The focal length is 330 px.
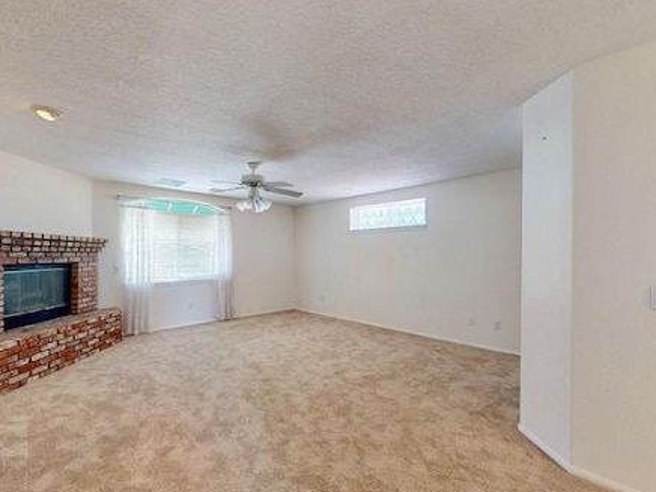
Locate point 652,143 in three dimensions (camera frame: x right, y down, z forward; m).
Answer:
(1.64, -0.52, 1.90)

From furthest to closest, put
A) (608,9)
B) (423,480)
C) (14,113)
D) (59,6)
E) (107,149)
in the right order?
(107,149) → (14,113) → (423,480) → (608,9) → (59,6)

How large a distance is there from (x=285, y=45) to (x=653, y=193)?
2.02 meters

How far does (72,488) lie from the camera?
1.65m

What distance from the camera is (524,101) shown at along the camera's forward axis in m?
2.49

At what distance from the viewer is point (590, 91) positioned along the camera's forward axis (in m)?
2.05

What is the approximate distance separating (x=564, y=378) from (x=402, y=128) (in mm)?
2104

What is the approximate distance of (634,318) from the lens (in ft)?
6.27

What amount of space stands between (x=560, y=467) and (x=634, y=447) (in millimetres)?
388

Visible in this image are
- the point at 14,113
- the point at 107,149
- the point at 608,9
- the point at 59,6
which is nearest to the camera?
the point at 59,6

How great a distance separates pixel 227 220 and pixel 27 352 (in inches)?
145

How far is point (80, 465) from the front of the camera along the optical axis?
1825mm

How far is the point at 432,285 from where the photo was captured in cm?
529

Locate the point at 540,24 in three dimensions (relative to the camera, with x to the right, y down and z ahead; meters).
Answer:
(0.96, -1.01, 1.67)

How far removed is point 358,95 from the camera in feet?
7.47

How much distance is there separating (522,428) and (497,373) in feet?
4.24

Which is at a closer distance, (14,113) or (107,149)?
(14,113)

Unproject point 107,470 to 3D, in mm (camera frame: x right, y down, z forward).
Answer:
(-1295, 1311, 1804)

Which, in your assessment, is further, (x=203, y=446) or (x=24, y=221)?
(x=24, y=221)

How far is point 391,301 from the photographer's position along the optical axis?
577cm

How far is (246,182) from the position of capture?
144 inches

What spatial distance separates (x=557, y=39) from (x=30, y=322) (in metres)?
5.16
